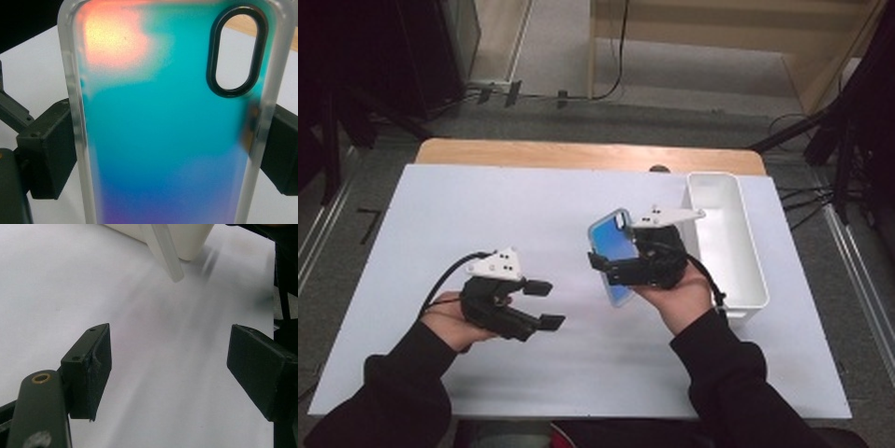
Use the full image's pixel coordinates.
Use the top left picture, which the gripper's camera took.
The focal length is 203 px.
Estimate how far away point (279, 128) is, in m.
0.07
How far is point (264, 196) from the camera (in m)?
0.19
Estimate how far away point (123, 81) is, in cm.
6.8
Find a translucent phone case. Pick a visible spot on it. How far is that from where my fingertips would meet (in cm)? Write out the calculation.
Where the fingertips would meet: pixel (162, 123), depth ≈ 11.2 cm
Translucent phone case: pixel (168, 122), depth ≈ 7.3 cm
Ahead = object depth − fingertip depth = 7.3 − 11.2 = -3.9 cm
Right of the fingertips ≈ -0.1 cm
Down from the fingertips ≈ -0.3 cm
Total distance = √(ahead² + right² + down²) = √((-3.9)² + (-0.1)² + (-0.3)²) = 3.9 cm
